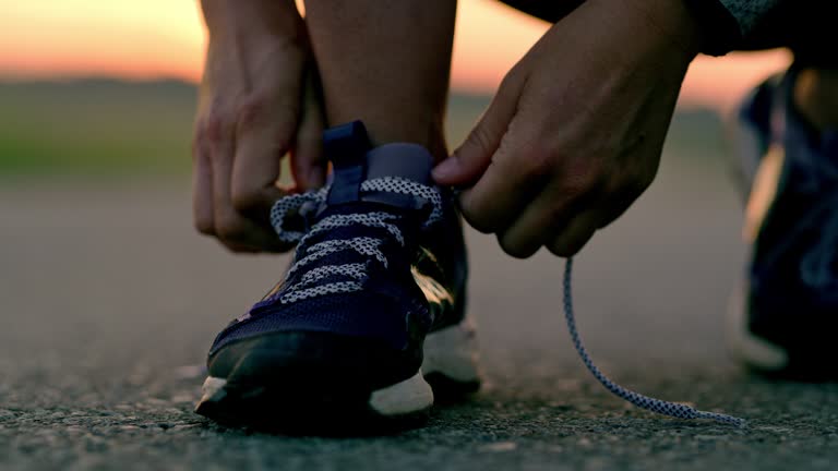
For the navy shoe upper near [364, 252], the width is 11.2 centimetres.
